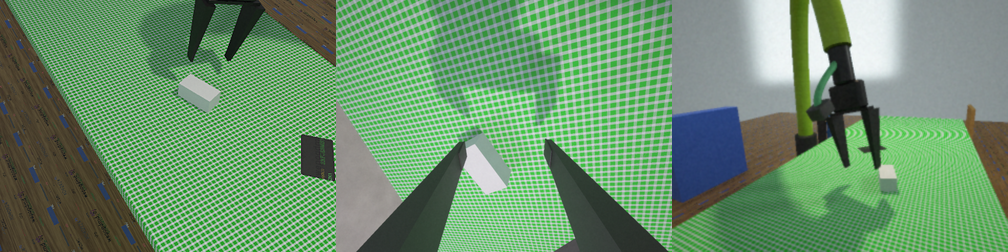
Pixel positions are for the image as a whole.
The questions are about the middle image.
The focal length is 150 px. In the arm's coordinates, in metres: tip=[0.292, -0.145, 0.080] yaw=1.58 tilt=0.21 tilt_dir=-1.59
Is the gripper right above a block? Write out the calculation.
Block: pixel (486, 165)
Spot straight below the gripper: (512, 126)
Error right in the picture ≈ -0.027 m
Error up in the picture ≈ -0.038 m
Picture right, in the arm's axes = (cos(yaw), sin(yaw)) = (cos(1.58), sin(1.58)) = (-0.009, 1.000)
Picture up, in the arm's axes = (-sin(yaw), cos(yaw)) = (-1.000, -0.009)
Move = error right × picture right + error up × picture up = -0.027 × (-0.009, 1.000) + (-0.038) × (-1.000, -0.009) = (0.038, -0.027) m
Target = tip + move = (0.292, -0.145) + (0.038, -0.027) = (0.330, -0.172) m
Distance to move = √(0.038² + (-0.027)²) = 0.047 m
Lined up (within 0.02 m)? 0.047 ≥ 0.02, so no
